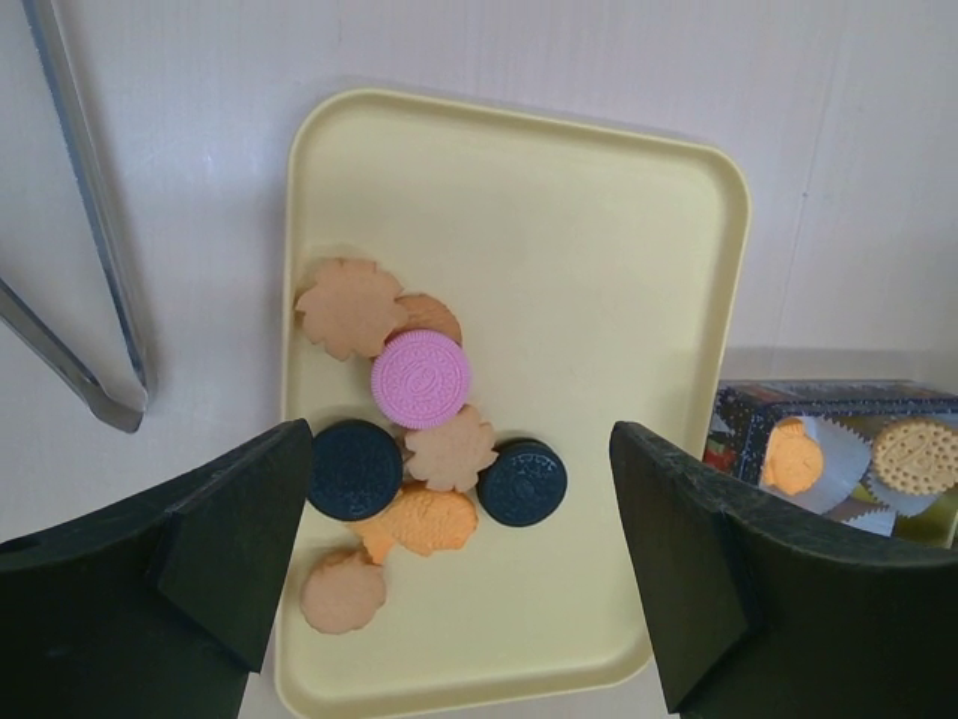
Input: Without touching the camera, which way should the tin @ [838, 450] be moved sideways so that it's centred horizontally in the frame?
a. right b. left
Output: b
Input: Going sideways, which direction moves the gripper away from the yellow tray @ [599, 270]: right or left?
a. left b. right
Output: a
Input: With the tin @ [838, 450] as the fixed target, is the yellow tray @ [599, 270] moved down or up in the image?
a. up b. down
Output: b
